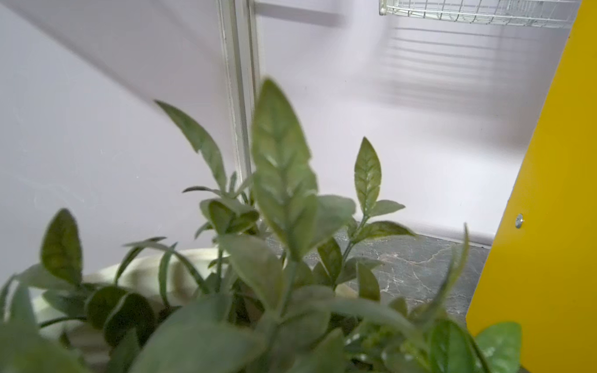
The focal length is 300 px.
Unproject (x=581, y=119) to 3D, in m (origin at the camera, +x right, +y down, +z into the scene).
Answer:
(0.163, -0.037, 0.152)

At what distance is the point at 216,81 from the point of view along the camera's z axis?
1.334ft

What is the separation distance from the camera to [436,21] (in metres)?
0.356

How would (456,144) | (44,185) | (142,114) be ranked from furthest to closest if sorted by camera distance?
(456,144)
(142,114)
(44,185)

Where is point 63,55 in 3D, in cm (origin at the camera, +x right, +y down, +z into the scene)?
(-16.8, -8.8, 25.4)

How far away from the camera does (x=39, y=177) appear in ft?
0.827

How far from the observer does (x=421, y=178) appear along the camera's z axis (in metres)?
0.429

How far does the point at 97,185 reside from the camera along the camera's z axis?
0.955 feet

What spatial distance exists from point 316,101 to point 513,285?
13.33 inches

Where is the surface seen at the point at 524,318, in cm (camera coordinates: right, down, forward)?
(14.8, 8.1, 16.9)

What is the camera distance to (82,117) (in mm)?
271

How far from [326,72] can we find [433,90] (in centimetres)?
14.8

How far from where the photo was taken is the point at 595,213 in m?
0.125

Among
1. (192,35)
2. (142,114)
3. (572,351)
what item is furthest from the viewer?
(192,35)

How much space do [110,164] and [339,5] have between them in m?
0.309

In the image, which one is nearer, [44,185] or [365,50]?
[44,185]

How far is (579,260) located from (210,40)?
1.328 feet

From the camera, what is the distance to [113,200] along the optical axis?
0.308 m

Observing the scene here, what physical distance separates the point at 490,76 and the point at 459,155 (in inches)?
3.91

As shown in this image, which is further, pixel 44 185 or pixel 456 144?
pixel 456 144

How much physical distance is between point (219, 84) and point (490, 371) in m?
0.409

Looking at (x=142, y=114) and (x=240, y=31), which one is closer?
(x=142, y=114)

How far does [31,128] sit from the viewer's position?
0.242 meters
